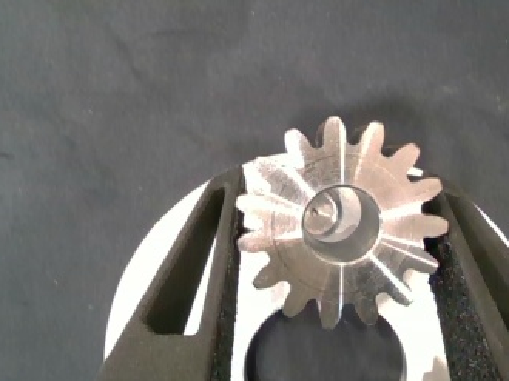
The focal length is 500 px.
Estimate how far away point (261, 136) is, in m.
0.155
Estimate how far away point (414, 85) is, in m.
0.154
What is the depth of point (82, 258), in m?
0.160
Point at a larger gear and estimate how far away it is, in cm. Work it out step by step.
Location: (338, 224)
Edge pixels: (333, 117), (347, 303)
Size in pixels = sqrt((347 - 333)**2 + (303 - 117)**2) = 187 px
Real size ~ 3.8 cm
Depth = focal length * real size / size in pixels = 500 * 3.8 / 187 = 10.2 cm
